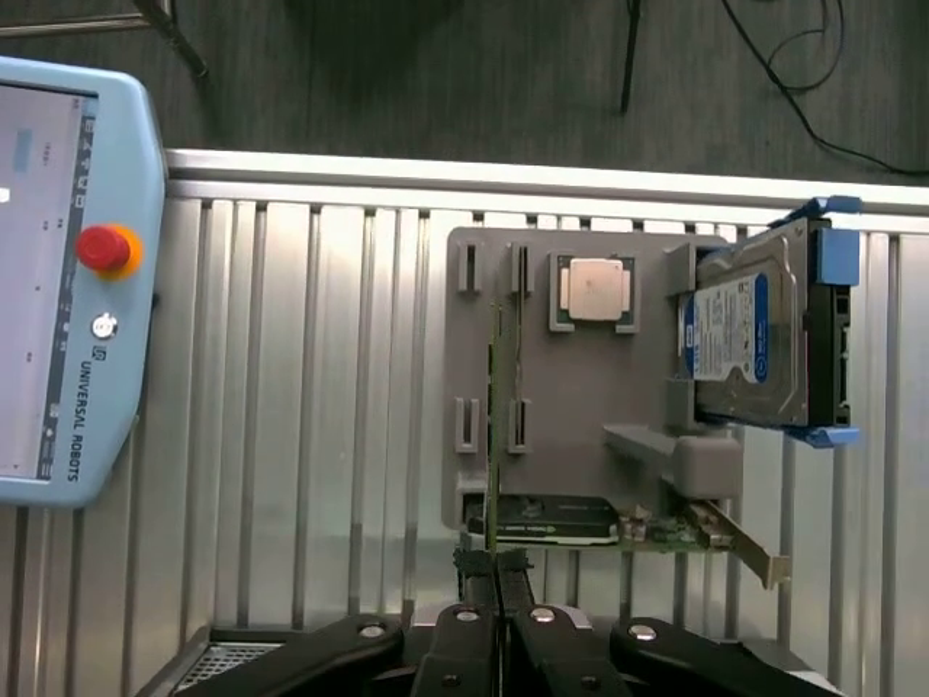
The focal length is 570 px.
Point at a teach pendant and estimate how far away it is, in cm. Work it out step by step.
Pixel: (60, 276)
Endpoints: (84, 67), (84, 504)
Size in the image = 504 - 67 = 437 px
Physical size ~ 29.5 cm
Distance = focal length * physical size / size in the image = 570 * 29.5 / 437 = 38.5 cm
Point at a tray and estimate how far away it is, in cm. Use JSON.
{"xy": [582, 420], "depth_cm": 41.3}
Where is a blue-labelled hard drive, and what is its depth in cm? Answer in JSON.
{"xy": [756, 328], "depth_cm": 31.0}
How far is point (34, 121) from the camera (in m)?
0.384
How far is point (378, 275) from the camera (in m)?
0.419
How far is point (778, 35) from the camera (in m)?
1.335
